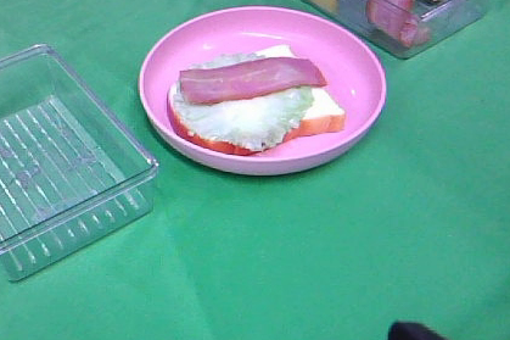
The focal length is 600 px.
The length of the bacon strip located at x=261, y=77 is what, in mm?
around 124 mm
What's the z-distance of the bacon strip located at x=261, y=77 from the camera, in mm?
around 518 mm
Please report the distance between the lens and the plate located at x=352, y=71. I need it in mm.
around 545 mm
